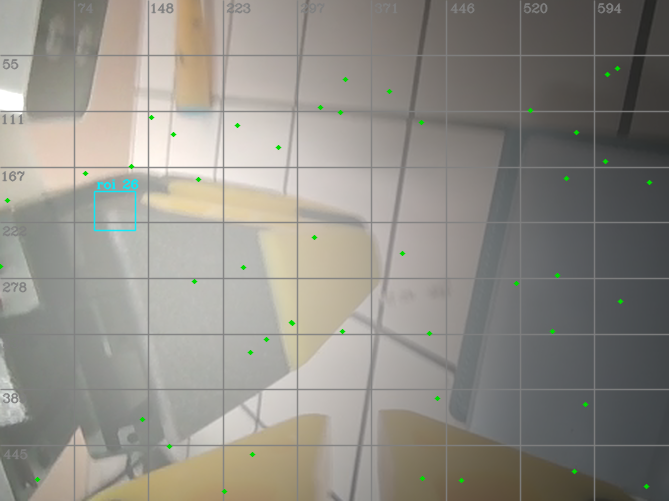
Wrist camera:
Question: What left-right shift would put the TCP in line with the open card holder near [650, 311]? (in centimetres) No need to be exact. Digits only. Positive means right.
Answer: 9

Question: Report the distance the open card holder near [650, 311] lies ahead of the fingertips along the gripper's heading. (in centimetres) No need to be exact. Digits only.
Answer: 7

